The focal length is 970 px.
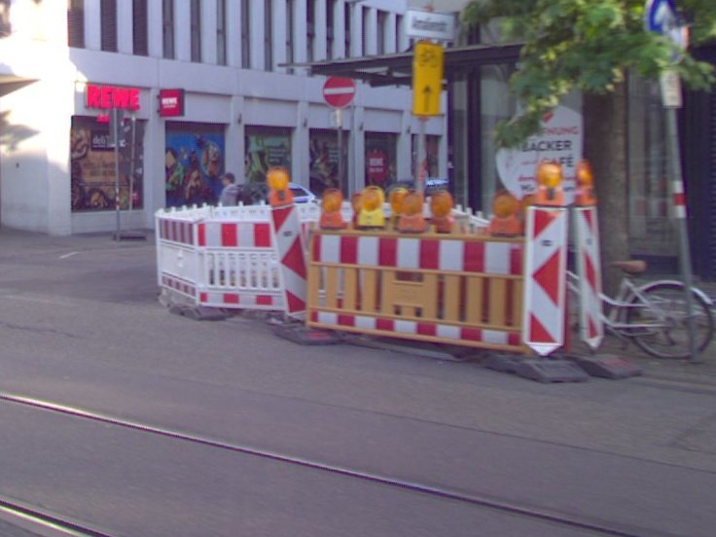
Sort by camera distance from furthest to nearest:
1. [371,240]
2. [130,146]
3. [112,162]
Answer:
1. [112,162]
2. [130,146]
3. [371,240]

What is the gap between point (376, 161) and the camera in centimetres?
3814

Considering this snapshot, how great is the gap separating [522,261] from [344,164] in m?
28.1

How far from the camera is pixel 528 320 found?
790cm

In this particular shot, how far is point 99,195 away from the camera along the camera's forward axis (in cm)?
2496

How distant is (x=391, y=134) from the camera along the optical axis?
3862cm

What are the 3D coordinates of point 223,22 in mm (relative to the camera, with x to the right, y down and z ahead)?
(-4078, -7319, 29351)

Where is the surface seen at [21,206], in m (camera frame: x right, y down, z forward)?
(-8.37, -1.44, 23.35)

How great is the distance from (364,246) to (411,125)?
31259mm

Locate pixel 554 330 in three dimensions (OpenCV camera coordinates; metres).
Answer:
(1.43, 0.44, 7.99)

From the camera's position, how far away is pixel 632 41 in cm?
791

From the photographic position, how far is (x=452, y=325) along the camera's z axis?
28.0 ft

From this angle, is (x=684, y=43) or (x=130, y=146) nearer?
(x=684, y=43)

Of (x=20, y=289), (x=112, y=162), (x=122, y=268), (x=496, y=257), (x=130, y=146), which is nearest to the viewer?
(x=496, y=257)

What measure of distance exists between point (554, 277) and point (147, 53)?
66.9ft

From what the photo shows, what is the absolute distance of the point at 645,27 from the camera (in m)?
8.96

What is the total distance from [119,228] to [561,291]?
1928 cm

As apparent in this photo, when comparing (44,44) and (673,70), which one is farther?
(44,44)

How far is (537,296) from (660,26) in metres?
2.66

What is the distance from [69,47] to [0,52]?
2.49m

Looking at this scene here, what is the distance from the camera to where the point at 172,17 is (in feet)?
89.3

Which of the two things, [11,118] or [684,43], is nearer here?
[684,43]

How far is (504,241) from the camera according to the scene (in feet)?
27.3
